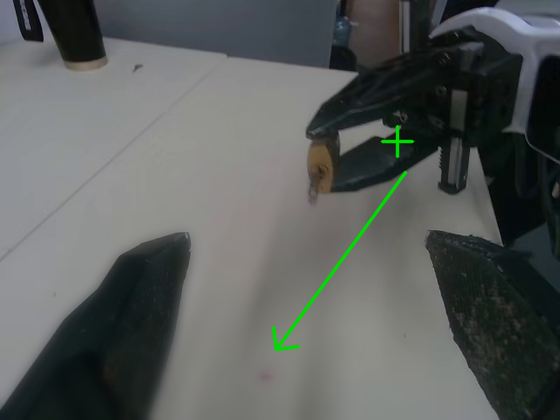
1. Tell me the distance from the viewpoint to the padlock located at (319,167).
13.8 cm
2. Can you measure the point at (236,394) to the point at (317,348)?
5.5 cm
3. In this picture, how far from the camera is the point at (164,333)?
8.0 cm
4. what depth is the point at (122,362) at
6.1 cm
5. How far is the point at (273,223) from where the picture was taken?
29.3 cm
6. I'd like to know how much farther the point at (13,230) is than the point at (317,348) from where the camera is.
5.9 cm
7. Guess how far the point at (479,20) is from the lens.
16.1 cm
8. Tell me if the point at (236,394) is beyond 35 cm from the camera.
No
